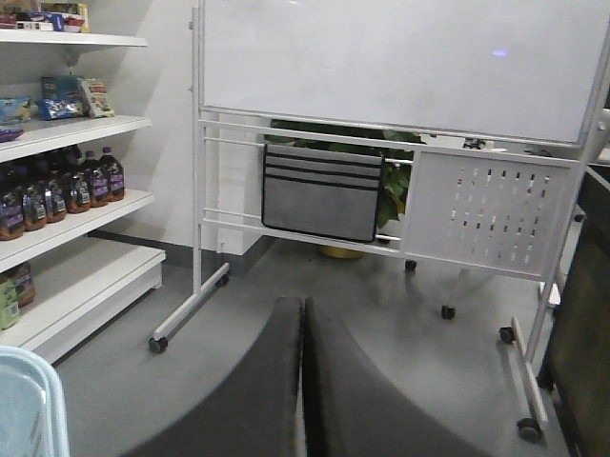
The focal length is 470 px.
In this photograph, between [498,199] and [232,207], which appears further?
[232,207]

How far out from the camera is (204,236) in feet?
7.225

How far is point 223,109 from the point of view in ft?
5.212

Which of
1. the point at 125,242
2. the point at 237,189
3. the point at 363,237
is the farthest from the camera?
the point at 125,242

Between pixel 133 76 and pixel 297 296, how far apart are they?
1188 millimetres

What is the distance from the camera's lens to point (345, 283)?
7.348 ft

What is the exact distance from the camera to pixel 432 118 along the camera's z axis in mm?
1419

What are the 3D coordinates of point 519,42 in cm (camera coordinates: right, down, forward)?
(59.5, -47.4, 130.1)

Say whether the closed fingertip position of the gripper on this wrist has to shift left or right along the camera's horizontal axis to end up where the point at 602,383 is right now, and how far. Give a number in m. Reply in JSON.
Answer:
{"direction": "right", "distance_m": 0.722}

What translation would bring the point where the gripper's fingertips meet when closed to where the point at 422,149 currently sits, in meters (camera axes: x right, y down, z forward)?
(0.364, -0.230, 1.317)

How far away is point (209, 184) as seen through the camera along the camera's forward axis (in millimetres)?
2049

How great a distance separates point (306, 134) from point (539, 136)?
2.253ft

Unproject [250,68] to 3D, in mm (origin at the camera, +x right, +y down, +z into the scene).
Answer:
(-171, -475, 1529)

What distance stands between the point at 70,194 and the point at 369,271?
4.575 ft

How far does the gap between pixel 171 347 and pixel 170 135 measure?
0.917 meters

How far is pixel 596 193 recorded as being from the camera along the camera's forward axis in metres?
1.245

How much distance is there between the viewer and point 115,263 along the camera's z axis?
1.912 meters

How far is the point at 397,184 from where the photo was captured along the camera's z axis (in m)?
2.140

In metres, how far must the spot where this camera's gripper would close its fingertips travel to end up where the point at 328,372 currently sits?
0.039

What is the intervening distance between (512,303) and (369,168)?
3.691 feet

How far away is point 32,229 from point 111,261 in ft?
1.442

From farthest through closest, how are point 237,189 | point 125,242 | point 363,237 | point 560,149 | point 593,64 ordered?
point 125,242
point 237,189
point 363,237
point 560,149
point 593,64

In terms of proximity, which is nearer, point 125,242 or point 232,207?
point 232,207

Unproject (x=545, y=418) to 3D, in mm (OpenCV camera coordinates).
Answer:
(693, 584, 1355)

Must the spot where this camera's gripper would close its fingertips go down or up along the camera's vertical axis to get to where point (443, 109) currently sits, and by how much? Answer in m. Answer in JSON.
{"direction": "up", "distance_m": 0.341}

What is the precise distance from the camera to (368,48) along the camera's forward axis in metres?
1.407

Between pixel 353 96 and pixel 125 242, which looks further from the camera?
pixel 125 242
